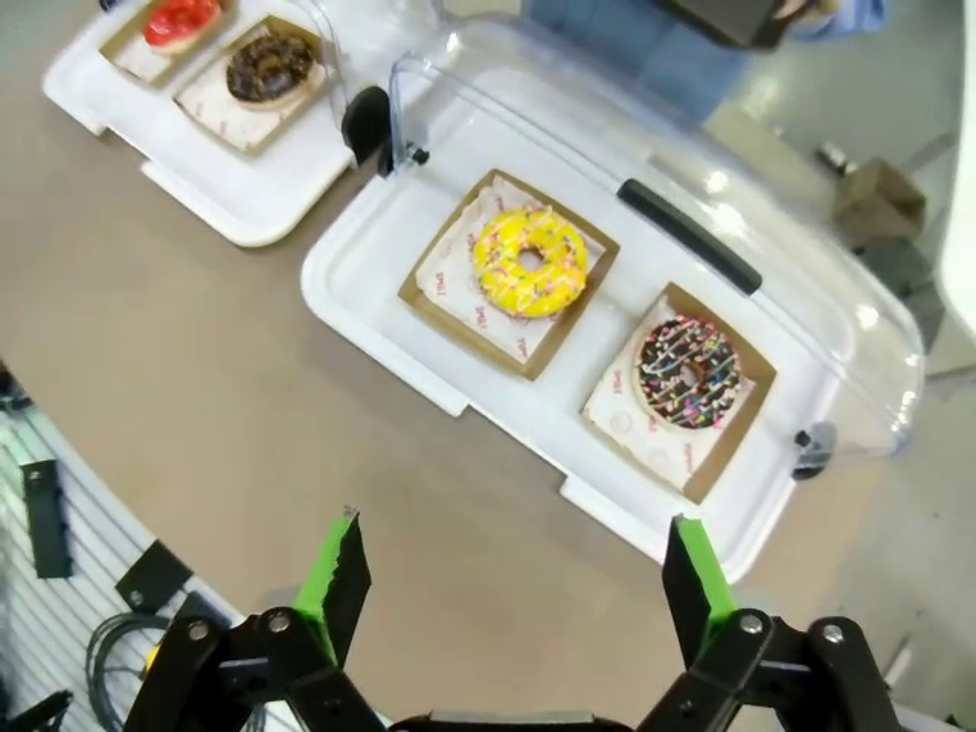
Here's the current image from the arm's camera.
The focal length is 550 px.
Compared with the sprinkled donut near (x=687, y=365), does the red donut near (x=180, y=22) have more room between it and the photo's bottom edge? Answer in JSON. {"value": "yes"}
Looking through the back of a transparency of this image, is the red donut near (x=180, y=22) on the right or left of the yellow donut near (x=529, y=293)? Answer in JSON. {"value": "right"}
